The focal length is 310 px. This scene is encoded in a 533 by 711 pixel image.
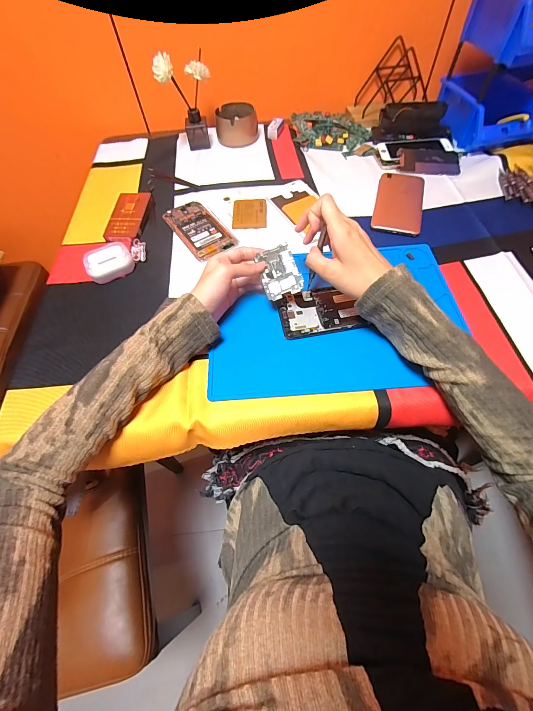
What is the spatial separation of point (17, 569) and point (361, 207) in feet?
1.97

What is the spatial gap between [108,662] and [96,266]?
593 millimetres

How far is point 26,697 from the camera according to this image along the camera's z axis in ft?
0.54

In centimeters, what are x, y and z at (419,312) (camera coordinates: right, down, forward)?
(15.3, -4.3, 31.1)

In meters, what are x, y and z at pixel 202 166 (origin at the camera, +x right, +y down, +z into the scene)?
(-0.127, -0.375, 0.619)

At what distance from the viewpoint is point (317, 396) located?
0.35 metres

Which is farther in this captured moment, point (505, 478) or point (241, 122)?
point (241, 122)

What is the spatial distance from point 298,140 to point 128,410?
627 millimetres

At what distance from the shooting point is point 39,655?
186 mm

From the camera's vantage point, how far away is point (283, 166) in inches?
23.86

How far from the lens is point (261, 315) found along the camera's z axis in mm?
414

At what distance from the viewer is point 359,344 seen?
14.91 inches

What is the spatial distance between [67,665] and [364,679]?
54.6 centimetres

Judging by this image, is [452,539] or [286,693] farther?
[452,539]

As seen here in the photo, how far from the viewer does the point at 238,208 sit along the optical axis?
0.52m

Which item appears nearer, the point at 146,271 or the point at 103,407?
the point at 103,407

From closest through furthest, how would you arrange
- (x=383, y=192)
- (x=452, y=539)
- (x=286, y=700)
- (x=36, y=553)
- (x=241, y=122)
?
(x=286, y=700)
(x=36, y=553)
(x=452, y=539)
(x=383, y=192)
(x=241, y=122)

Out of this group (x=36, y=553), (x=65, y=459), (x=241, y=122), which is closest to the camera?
(x=36, y=553)

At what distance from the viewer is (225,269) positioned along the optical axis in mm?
358

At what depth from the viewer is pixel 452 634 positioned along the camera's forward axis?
0.20 m

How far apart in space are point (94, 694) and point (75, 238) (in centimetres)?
67.9

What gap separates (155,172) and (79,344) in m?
0.39

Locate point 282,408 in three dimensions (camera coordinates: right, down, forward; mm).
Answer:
(18, 59, 348)
